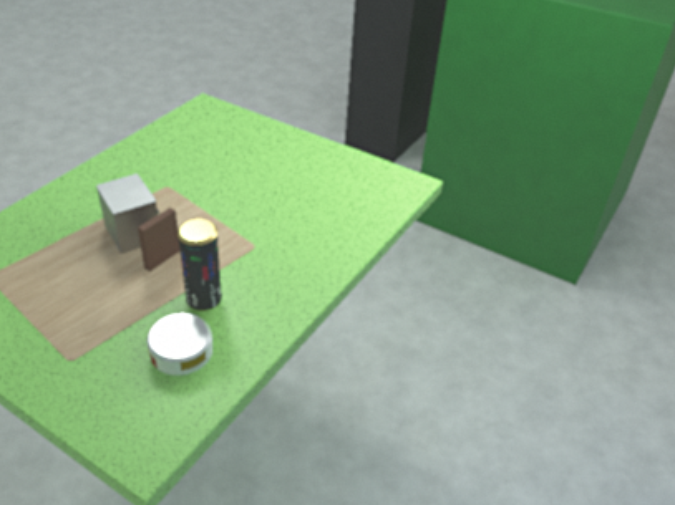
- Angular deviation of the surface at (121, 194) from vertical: 90 degrees
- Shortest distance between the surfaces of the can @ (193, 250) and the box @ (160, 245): 78 mm
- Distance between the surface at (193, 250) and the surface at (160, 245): 148 mm
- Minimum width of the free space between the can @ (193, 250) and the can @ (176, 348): 34 mm
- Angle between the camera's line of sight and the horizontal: 41 degrees
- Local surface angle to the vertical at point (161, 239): 0 degrees
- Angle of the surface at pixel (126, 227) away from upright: 1 degree
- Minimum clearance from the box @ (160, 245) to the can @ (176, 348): 129 mm
